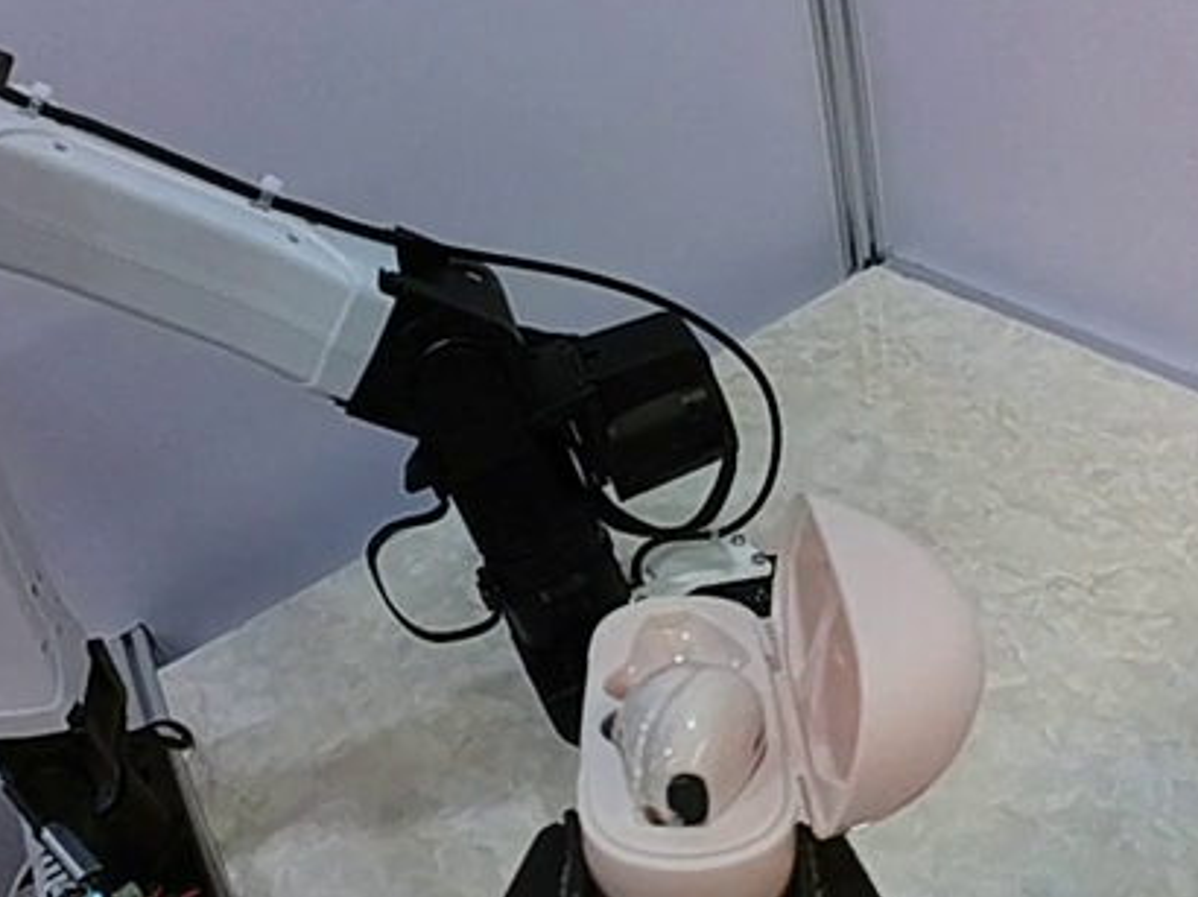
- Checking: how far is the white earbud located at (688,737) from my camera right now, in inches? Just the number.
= 3
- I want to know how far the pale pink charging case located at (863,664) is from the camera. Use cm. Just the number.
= 8
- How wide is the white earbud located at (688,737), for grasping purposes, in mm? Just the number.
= 13
